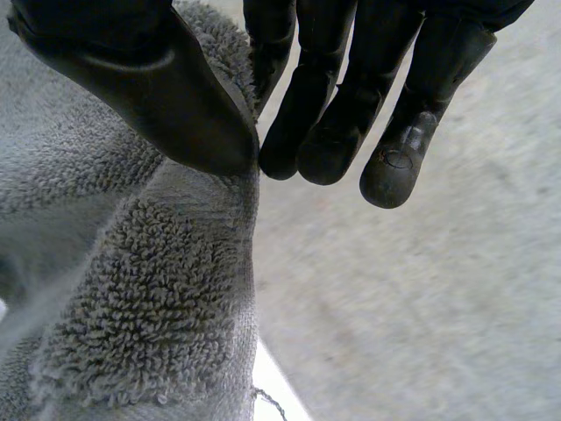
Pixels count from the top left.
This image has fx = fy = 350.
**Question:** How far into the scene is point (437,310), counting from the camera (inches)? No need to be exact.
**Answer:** Approximately 25 inches

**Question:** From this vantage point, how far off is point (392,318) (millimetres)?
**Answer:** Approximately 652 millimetres

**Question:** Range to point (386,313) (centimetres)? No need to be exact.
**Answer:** Approximately 66 centimetres

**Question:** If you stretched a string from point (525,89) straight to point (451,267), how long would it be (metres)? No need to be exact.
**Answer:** Approximately 0.33 metres

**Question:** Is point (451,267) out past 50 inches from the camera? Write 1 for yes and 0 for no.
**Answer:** 0

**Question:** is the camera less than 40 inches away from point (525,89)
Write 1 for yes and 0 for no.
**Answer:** 1

